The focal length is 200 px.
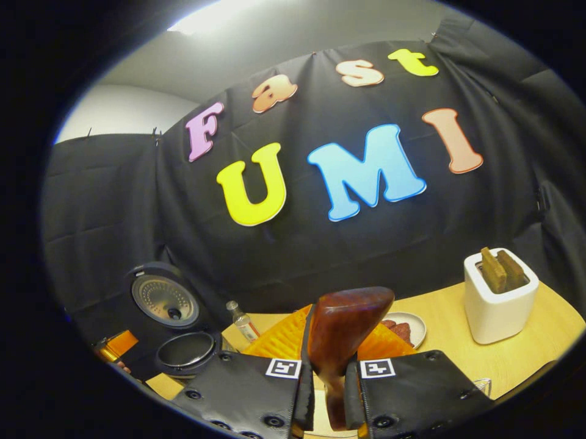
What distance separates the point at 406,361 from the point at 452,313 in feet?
1.60

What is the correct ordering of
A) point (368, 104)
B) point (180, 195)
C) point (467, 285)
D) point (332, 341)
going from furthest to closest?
point (180, 195), point (368, 104), point (467, 285), point (332, 341)

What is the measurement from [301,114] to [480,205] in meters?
0.80

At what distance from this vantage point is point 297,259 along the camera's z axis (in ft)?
2.33

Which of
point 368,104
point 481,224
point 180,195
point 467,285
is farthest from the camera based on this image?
point 180,195

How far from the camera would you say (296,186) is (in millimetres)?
694

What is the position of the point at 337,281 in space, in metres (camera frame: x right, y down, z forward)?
(0.155, 0.258, 0.666)

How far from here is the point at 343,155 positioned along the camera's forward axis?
0.63 m

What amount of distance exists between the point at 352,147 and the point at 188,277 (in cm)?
97.1

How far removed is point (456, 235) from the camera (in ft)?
1.66

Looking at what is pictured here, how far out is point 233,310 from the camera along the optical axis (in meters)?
0.54

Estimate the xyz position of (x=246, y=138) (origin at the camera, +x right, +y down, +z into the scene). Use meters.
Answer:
(-0.211, -0.389, 0.754)

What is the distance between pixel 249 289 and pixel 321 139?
75.3cm

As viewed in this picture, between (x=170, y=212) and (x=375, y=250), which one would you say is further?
(x=170, y=212)

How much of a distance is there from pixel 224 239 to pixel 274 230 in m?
0.25

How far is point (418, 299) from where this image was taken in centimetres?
46.5

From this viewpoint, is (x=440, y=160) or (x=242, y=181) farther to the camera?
(x=242, y=181)

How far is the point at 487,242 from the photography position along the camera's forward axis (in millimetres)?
450

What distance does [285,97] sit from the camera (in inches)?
27.23

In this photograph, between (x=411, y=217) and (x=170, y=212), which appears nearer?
(x=411, y=217)

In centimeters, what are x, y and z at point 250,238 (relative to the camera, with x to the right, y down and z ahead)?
(-17.2, 8.6, 76.9)

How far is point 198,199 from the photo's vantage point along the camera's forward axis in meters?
0.85

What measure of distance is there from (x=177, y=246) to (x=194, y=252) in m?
0.10
